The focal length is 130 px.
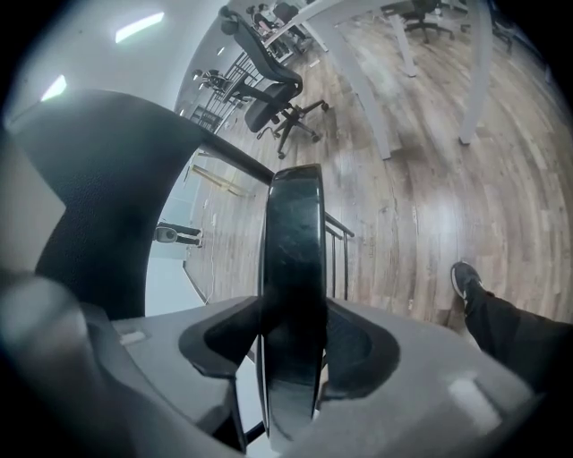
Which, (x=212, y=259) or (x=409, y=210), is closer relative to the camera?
(x=409, y=210)

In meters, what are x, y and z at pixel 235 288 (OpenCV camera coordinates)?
(-0.591, 0.685, 1.406)

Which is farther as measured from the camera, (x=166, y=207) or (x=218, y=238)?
(x=166, y=207)

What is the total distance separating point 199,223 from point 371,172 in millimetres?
3795

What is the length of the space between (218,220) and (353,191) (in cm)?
207.3

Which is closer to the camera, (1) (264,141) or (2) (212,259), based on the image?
(1) (264,141)

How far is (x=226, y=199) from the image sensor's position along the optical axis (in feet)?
6.766

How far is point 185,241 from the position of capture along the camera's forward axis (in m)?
2.285

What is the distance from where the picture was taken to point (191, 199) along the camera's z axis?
13.599 ft

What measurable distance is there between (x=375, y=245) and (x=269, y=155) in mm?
1398

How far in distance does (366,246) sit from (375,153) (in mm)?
552

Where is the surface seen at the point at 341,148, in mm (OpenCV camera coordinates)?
(371, -557, 822)

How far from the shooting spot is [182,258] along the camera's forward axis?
3865 millimetres

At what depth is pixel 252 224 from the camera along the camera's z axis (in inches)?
54.63

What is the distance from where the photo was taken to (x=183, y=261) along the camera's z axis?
3.906 meters

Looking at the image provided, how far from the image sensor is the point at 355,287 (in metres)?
0.636

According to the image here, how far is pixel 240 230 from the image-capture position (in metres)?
1.539

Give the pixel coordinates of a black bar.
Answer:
[292, 233]
